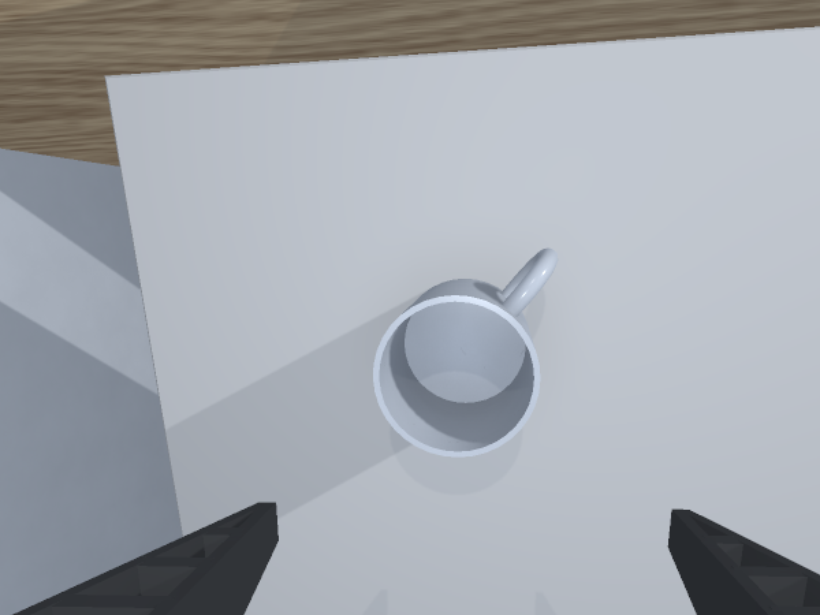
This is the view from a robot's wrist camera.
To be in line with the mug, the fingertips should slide 0.01 meters left.
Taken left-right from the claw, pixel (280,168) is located 0.12 meters left.
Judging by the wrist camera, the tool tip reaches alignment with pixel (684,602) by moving down.
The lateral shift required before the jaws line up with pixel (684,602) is 0.14 meters right.
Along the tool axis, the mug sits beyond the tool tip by 0.22 meters.
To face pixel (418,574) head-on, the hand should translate 0.04 meters left and 0.18 meters down.
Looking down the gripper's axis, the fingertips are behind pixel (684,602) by 0.21 meters.
